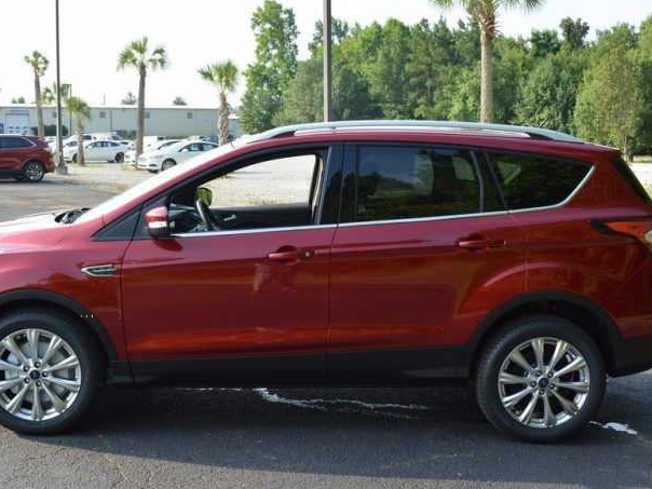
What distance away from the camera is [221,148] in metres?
5.47

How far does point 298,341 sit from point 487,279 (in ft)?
3.77

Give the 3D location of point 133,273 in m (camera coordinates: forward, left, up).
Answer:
(5.09, 1.10, -0.17)

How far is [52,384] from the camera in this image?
5182 mm

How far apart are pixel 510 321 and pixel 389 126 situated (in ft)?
4.53

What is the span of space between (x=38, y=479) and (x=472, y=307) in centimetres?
257

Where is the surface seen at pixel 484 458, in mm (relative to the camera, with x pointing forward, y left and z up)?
(5041, -888, -1202)

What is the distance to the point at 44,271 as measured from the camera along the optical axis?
5.08 metres

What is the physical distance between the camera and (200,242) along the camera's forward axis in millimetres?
5133

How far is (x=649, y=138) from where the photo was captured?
171ft

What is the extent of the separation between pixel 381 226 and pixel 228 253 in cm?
90

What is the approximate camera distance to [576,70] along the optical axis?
67.5 meters

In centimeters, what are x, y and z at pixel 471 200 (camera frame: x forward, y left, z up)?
(529, -85, 26)

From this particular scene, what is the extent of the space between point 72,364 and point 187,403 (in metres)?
1.06

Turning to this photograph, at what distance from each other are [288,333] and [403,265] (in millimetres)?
766

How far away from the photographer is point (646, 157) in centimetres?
5492

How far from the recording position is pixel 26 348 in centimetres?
517

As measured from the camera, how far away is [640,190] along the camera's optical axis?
5.45 meters
